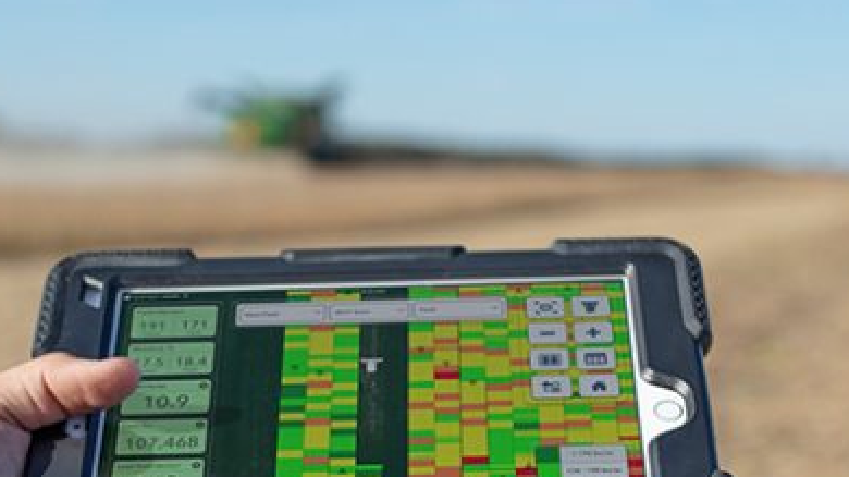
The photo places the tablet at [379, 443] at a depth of 42in.
